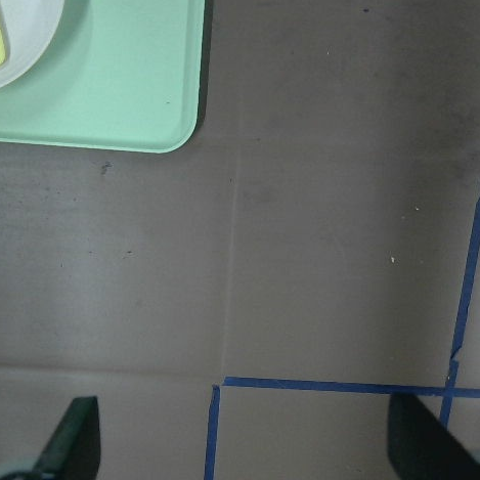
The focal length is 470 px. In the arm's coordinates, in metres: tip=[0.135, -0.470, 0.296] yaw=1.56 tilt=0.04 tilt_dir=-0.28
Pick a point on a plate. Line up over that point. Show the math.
Plate: at (30, 11)
Spot straight below the gripper: (223, 254)
Gap right in the image ~ -0.164 m
Gap up in the image ~ 0.219 m
Image right, in the arm's axes = (cos(yaw), sin(yaw)) = (cos(1.56), sin(1.56)) = (0.011, 1.000)
Image up, in the arm's axes = (-sin(yaw), cos(yaw)) = (-1.000, 0.011)
Move = gap right * image right + gap up * image up = -0.164 * (0.011, 1.000) + 0.219 * (-1.000, 0.011) = (-0.221, -0.162) m
New position = tip + move = (0.135, -0.470) + (-0.221, -0.162) = (-0.086, -0.632) m
Length of the move = sqrt((-0.221)**2 + (-0.162)**2) = 0.274 m
Already lined up (within 0.02 m)? 0.274 >= 0.02, so no
